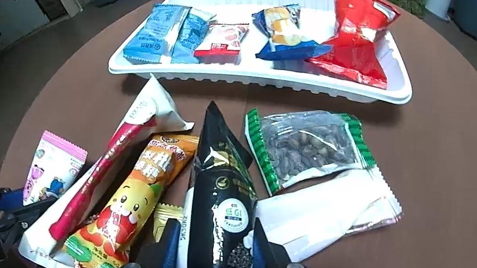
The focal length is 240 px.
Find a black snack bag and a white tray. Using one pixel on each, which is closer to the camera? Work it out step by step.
Black snack bag: at (214, 260), depth ≈ 8.9 cm
White tray: at (234, 3), depth ≈ 28.2 cm
Comparison: 8.9 < 28.2
Answer: black snack bag
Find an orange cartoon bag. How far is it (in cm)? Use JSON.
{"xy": [99, 248], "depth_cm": 11.5}
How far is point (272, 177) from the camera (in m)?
0.145
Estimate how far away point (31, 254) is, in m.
0.131
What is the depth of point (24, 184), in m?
0.213
